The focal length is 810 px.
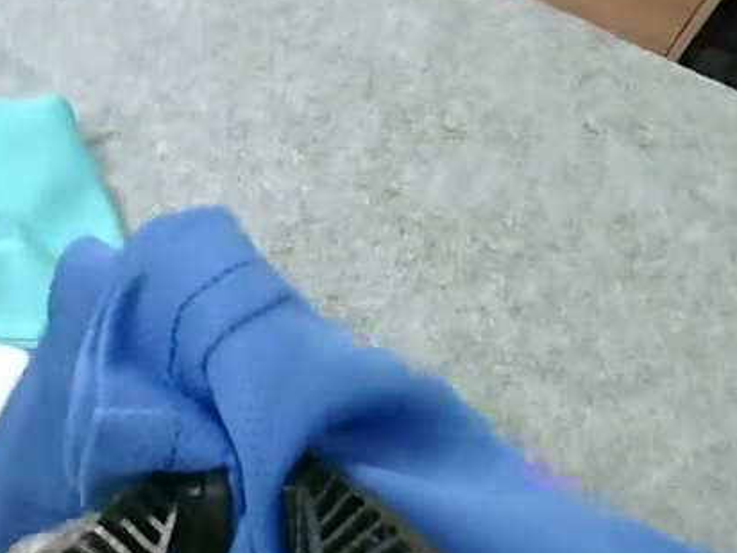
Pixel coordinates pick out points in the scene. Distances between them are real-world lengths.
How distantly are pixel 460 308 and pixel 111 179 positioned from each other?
6.84 inches

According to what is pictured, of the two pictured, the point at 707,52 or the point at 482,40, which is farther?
the point at 707,52

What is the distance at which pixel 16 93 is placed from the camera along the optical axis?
15.31 inches

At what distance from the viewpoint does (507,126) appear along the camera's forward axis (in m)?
0.438

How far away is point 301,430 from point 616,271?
0.310m

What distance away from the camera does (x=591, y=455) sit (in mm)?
357

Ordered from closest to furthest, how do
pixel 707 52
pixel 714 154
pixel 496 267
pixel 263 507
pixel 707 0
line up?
pixel 263 507, pixel 496 267, pixel 714 154, pixel 707 0, pixel 707 52

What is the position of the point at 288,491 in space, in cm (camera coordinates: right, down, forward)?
(-1.2, 3.2, 11.9)

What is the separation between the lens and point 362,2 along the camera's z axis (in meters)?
0.462

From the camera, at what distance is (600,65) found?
18.61 inches

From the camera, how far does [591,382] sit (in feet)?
1.228

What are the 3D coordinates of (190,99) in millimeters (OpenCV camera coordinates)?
(-90, -90, 408)

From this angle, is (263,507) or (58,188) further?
(58,188)

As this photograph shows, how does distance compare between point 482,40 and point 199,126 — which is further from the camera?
point 482,40

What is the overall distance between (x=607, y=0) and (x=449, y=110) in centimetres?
85.5

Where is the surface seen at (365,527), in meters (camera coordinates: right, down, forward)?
(0.000, 0.033, 0.106)

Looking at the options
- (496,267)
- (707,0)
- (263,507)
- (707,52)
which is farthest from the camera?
(707,52)

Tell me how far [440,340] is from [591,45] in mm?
213

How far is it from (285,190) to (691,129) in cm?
22.5

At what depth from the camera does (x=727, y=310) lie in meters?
0.408

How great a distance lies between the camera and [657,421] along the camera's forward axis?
1.217 ft

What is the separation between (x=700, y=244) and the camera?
16.72 inches

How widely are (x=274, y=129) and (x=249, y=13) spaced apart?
0.079m
